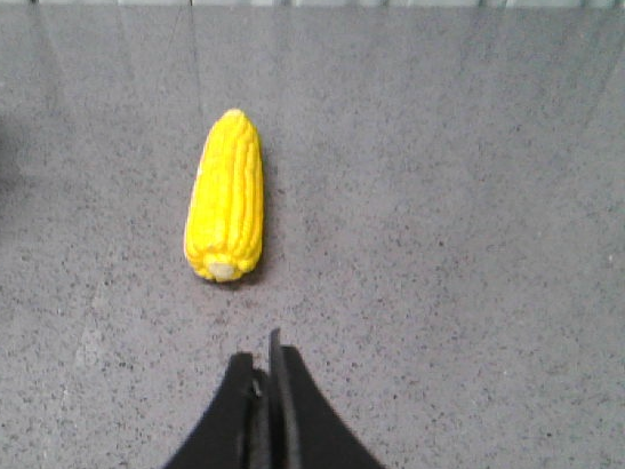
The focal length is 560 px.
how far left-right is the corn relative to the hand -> Left by 1.0 in
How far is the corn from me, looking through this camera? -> About 13.8 in
